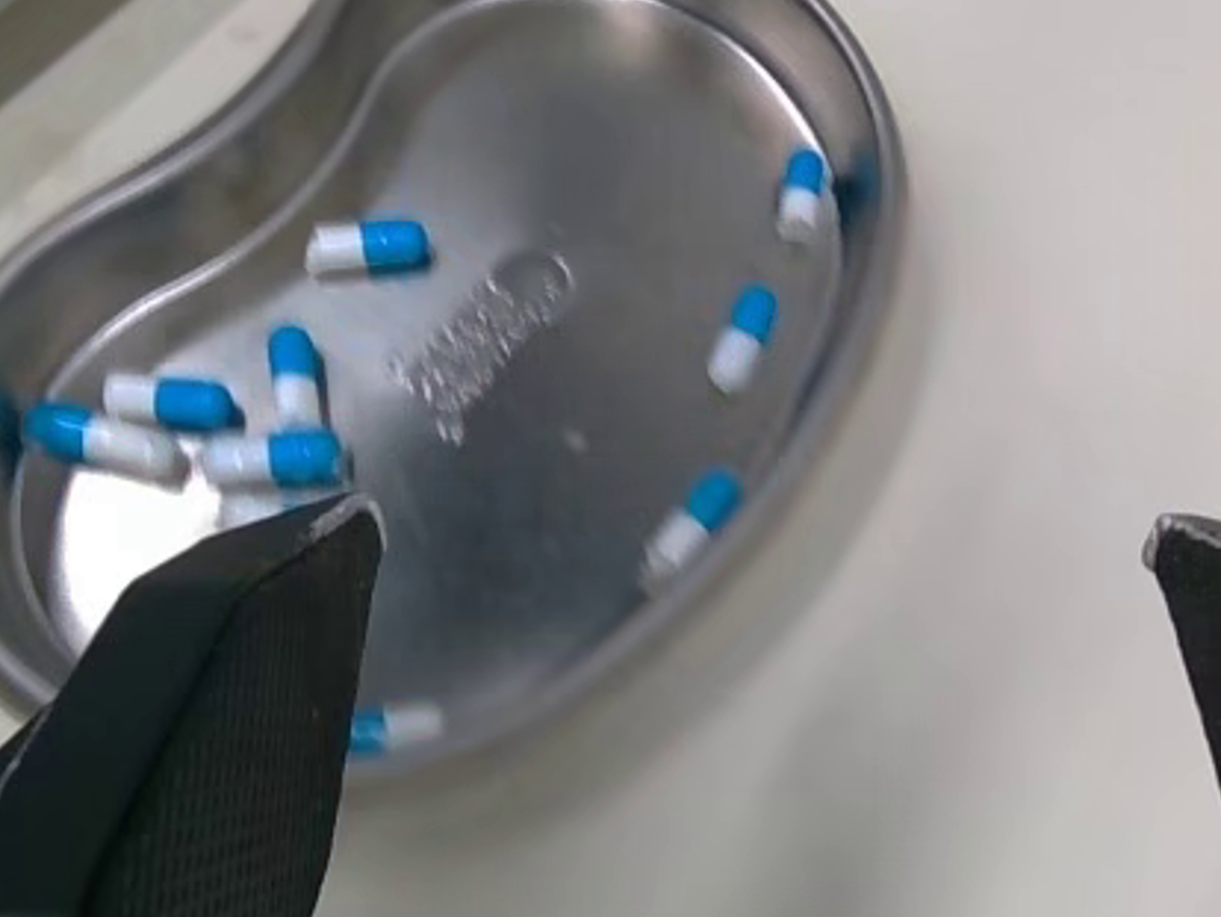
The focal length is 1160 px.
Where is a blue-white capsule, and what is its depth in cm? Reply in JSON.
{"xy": [196, 405], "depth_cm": 18.5}
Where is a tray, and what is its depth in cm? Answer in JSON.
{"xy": [576, 75], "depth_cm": 22.7}
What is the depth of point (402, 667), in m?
0.182
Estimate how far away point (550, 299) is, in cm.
21.1
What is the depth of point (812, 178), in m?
0.216
